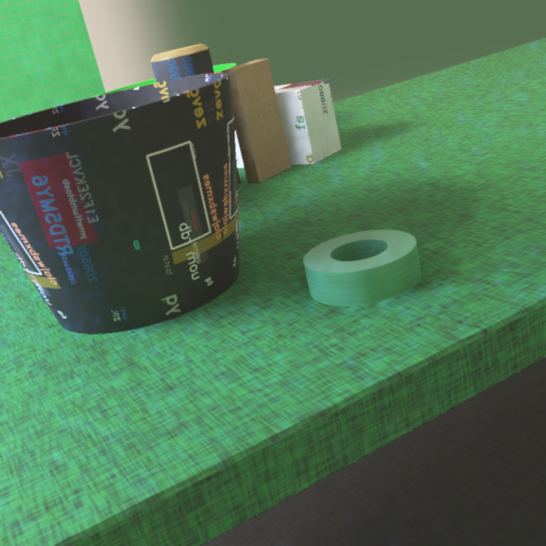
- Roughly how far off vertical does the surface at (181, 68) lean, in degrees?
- About 0°
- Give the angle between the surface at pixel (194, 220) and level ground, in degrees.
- About 79°
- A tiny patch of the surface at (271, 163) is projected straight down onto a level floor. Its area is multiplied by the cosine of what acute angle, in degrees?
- About 90°
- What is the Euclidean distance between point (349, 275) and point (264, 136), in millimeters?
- About 344 mm
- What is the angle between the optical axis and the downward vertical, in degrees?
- About 70°
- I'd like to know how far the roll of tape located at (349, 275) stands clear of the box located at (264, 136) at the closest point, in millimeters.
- About 273 mm
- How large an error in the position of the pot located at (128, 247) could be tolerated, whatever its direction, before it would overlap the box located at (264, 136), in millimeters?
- About 167 mm
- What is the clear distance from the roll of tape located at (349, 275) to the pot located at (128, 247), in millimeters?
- About 50 mm
